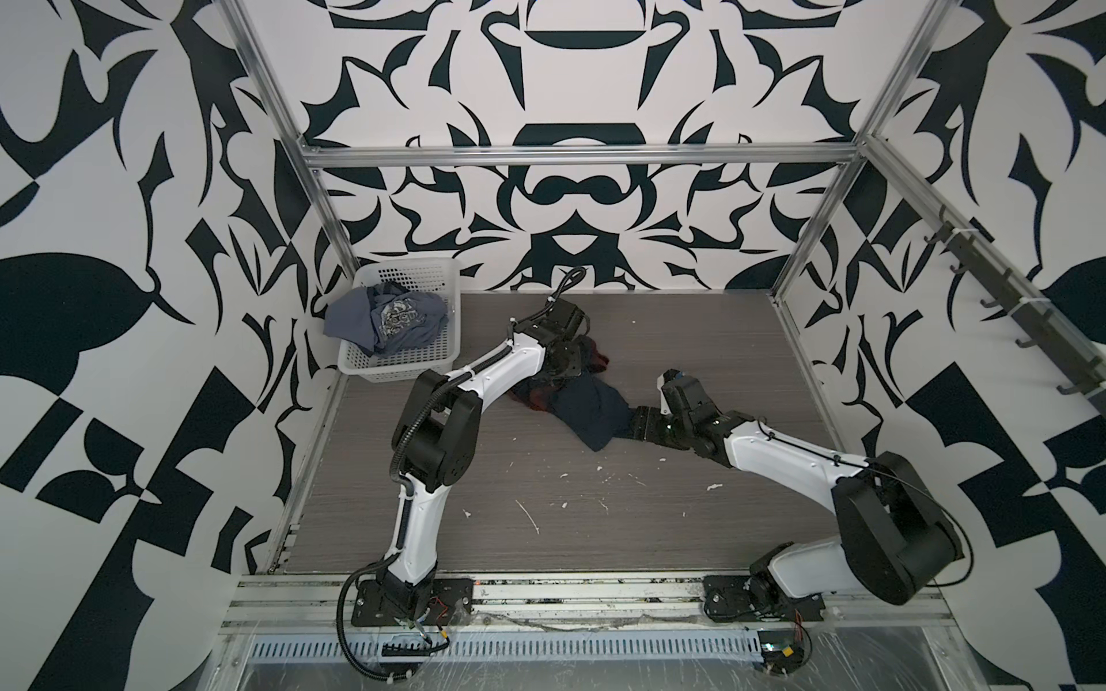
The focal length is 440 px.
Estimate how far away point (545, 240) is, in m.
1.154
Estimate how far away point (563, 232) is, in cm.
113.9
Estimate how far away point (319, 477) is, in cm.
91.4
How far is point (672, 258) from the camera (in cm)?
119.7
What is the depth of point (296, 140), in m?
0.918
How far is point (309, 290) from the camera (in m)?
1.011
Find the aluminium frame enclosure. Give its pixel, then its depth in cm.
(308, 156), 94.1 cm
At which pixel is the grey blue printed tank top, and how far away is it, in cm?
(389, 319), 107.1 cm
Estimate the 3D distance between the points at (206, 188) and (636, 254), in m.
0.924
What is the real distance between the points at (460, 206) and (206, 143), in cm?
49.5
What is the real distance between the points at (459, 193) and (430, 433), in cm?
68.2
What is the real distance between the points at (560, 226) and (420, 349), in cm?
47.2
